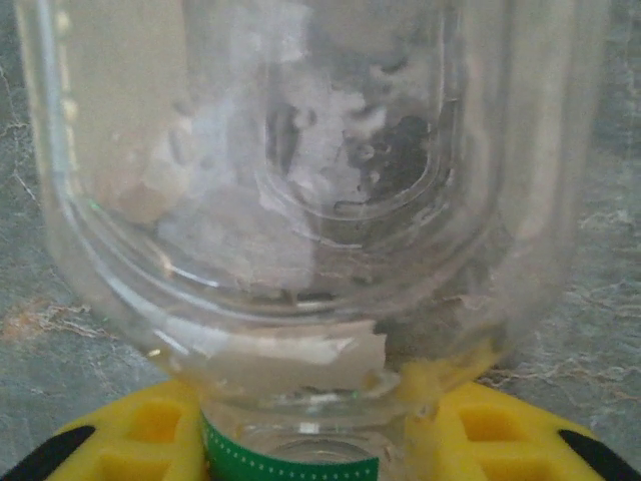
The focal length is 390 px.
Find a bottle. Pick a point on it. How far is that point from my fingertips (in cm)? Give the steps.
Where the fingertips would meet: at (326, 384), depth ≈ 9.3 cm
Bottle: at (310, 197), depth ≈ 8.6 cm
Ahead = object depth − fingertip depth = 8.6 − 9.3 = -0.7 cm
Right of the fingertips ≈ -0.3 cm
Down from the fingertips ≈ -4.4 cm
Straight-line distance = √(ahead² + right² + down²) = √((-0.7)² + (-0.3)² + (-4.4)²) = 4.5 cm
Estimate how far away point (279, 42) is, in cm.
8.3
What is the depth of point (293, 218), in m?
0.088
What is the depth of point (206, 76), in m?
0.087
